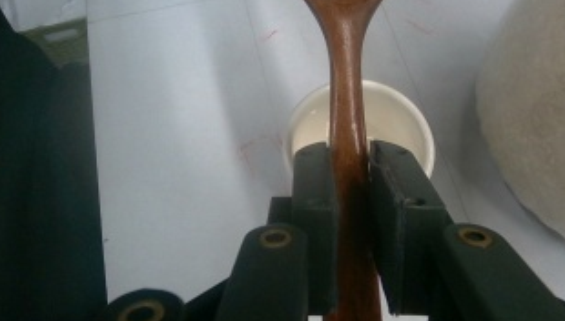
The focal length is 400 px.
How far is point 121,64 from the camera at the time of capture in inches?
10.28

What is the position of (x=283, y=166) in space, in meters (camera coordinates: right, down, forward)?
(0.001, 0.004, 0.234)

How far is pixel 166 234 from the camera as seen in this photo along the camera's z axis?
8.82 inches

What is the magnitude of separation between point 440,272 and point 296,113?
0.364ft

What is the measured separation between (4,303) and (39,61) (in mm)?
221

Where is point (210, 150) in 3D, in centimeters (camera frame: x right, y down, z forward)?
(-4.2, -0.6, 24.0)

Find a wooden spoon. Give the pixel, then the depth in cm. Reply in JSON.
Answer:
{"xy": [343, 44], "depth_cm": 11.0}

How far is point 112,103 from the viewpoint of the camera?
252mm

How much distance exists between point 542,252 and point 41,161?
0.356 meters

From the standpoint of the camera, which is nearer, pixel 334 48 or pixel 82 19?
pixel 334 48

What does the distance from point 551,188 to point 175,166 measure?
196 mm

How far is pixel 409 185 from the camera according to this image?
0.260 ft

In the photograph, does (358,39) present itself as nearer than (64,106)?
Yes

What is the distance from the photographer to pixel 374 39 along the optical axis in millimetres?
261

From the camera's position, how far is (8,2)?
3.053 feet

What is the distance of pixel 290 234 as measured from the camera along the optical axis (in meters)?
0.071

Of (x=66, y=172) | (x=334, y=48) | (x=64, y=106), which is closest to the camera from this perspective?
(x=334, y=48)

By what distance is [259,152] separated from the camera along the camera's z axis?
238 mm
